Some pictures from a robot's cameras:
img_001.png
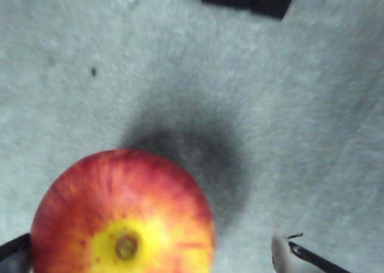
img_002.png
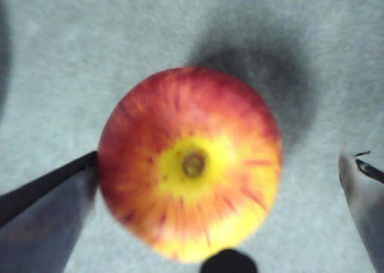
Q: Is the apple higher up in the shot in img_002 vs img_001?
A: yes
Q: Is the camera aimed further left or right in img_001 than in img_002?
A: right
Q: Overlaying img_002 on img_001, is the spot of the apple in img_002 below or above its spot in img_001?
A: above
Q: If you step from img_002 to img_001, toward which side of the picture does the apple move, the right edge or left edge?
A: left edge
